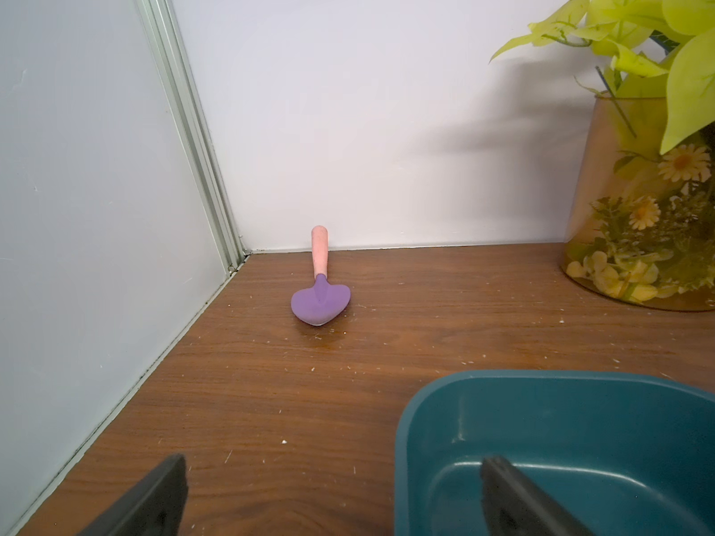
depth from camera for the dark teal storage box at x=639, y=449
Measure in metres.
0.170m
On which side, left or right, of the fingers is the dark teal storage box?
right
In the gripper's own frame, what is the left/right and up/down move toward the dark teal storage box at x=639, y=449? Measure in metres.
right 0.177m; down 0.064m
